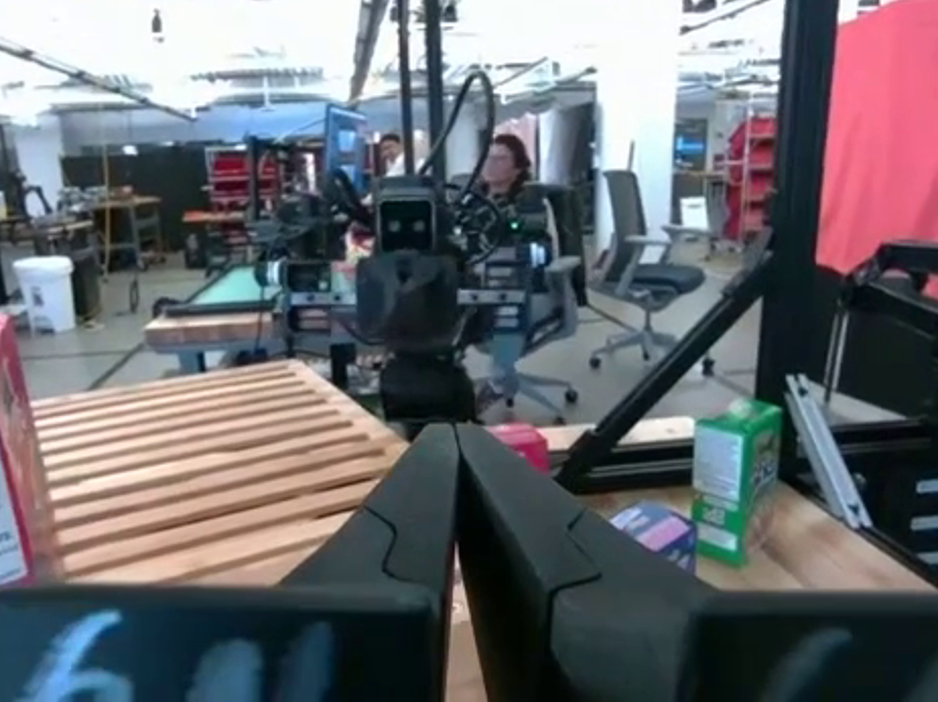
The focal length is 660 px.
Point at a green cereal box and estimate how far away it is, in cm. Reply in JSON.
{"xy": [735, 437], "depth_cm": 51.2}
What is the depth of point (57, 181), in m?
4.95
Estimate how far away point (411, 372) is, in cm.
62.6
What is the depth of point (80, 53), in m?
4.74
